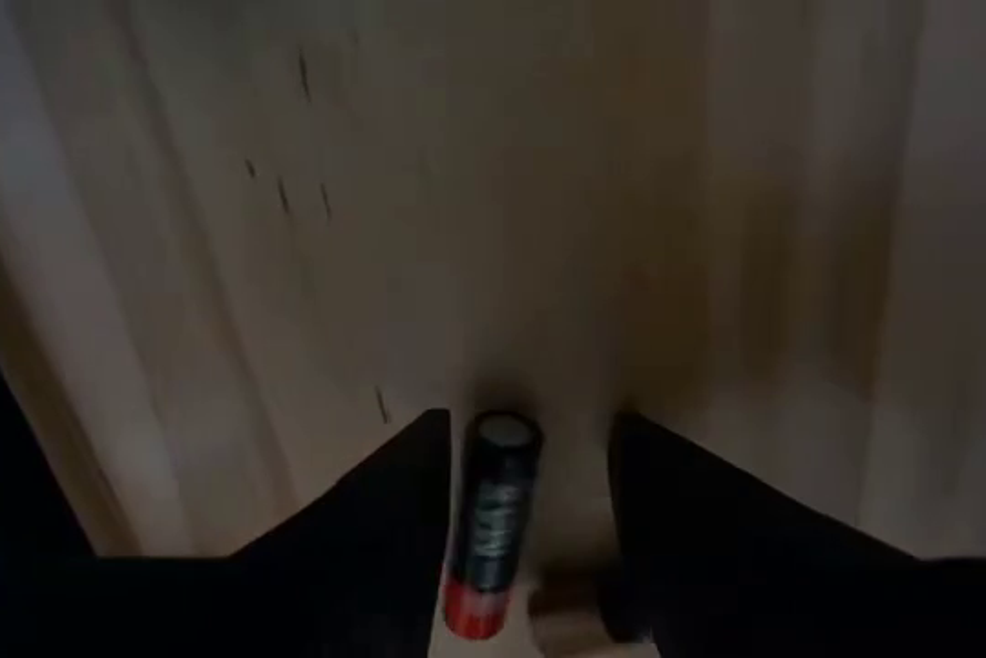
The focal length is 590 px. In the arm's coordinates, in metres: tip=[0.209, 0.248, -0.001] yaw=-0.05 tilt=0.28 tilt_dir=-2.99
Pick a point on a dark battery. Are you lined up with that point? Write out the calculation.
Dark battery: at (495, 520)
Going straight down, the gripper lands at: (533, 438)
Error right in the image ≈ -0.004 m
Error up in the image ≈ -0.008 m
Image right, in the arm's axes = (cos(yaw), sin(yaw)) = (cos(-0.05), sin(-0.05)) = (0.999, -0.050)
Image up, in the arm's axes = (-sin(yaw), cos(yaw)) = (0.050, 0.999)
Move = error right × image right + error up × image up = -0.004 × (0.999, -0.050) + (-0.008) × (0.050, 0.999) = (-0.004, -0.008) m
Goal = tip + move = (0.209, 0.248) + (-0.004, -0.008) = (0.205, 0.240) m
Distance to move = √((-0.004)² + (-0.008)²) = 0.009 m
Lined up (within 0.02 m)? 0.009 < 0.02, so yes
